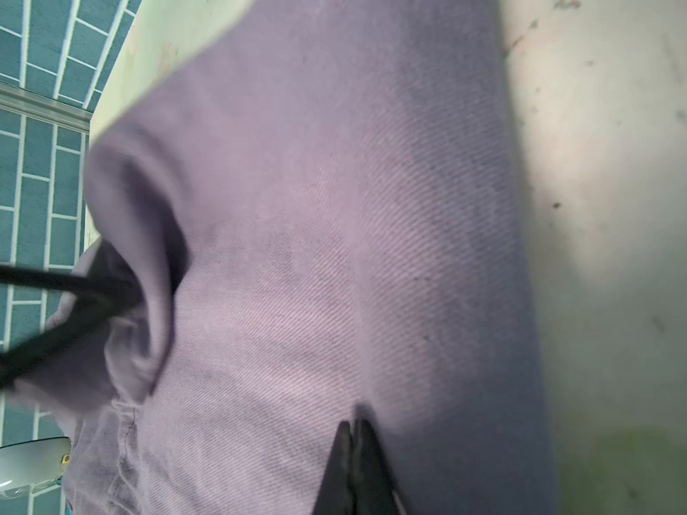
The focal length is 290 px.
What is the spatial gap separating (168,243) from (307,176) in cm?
9.8

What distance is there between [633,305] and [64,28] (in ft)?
2.131

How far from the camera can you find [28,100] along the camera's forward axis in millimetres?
535

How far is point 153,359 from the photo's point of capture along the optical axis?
6.38 inches

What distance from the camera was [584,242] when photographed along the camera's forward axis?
0.066 m

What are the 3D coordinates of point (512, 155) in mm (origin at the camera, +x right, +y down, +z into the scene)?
(45, -25, 76)

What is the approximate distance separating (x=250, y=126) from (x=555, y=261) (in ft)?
0.372

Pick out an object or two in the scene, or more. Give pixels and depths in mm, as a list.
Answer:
- trousers (310, 224): 103 mm

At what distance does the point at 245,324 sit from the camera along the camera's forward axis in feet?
0.398

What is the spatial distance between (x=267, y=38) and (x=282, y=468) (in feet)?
0.499

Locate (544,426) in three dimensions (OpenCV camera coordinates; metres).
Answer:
(0.047, 0.037, 0.065)

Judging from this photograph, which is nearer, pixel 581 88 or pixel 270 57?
pixel 581 88

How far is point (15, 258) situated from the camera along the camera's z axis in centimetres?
51.5

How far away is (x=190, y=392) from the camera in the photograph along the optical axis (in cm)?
14.6

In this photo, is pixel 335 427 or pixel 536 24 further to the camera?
pixel 335 427

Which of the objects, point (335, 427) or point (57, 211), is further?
point (57, 211)

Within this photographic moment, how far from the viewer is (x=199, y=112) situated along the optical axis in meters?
0.129

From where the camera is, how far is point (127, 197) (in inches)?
5.52
